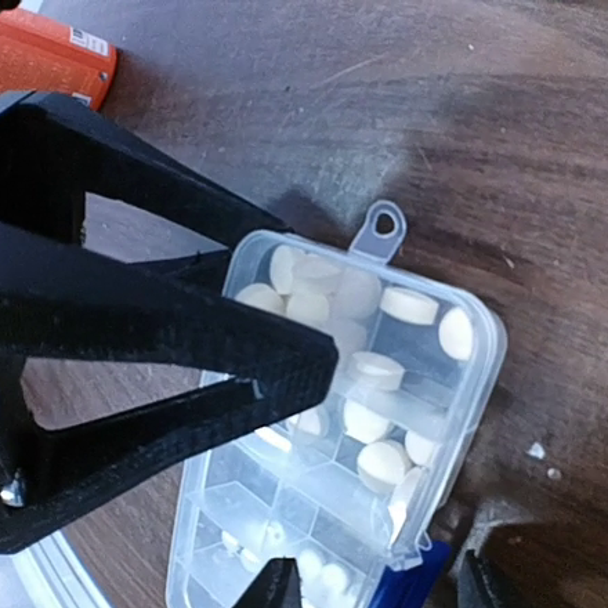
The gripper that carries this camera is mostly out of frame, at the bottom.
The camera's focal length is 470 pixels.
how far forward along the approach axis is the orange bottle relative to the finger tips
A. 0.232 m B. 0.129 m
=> B
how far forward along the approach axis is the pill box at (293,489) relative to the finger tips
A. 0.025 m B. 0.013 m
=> A
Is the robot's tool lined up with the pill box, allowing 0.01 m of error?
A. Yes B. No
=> B
